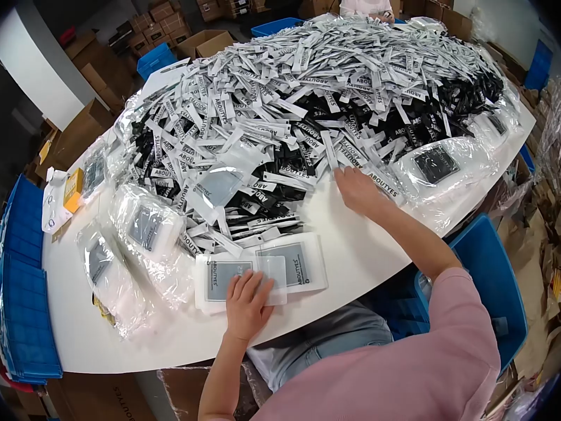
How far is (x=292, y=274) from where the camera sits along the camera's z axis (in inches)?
16.36

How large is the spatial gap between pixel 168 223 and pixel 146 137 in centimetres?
32.6

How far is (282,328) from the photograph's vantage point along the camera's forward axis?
388 mm

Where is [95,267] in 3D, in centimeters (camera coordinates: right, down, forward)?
(-46.1, 14.5, 37.5)

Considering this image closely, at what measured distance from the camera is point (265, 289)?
39.5 cm

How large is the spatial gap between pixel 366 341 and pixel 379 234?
0.253 m

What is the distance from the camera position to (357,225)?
46.2 centimetres

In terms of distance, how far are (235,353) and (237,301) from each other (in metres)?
0.110

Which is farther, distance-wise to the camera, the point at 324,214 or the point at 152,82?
the point at 152,82

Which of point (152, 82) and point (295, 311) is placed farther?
point (152, 82)

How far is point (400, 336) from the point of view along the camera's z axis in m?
0.664

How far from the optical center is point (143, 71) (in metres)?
1.588

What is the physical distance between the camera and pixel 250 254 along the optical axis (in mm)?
445

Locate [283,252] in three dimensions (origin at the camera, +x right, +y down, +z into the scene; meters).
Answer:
(0.007, 0.086, 0.437)

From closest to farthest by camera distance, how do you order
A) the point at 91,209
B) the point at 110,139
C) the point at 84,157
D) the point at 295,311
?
the point at 295,311 → the point at 91,209 → the point at 84,157 → the point at 110,139

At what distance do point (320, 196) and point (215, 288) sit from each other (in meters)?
0.314

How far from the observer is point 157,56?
5.314 feet

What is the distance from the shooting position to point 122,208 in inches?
19.40

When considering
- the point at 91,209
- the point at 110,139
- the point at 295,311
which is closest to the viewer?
the point at 295,311

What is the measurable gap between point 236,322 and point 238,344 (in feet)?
0.157

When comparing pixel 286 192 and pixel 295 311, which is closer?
pixel 295 311

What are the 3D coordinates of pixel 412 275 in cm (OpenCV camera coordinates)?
(35.7, 17.5, 48.2)

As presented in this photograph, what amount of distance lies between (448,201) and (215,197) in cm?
55.9
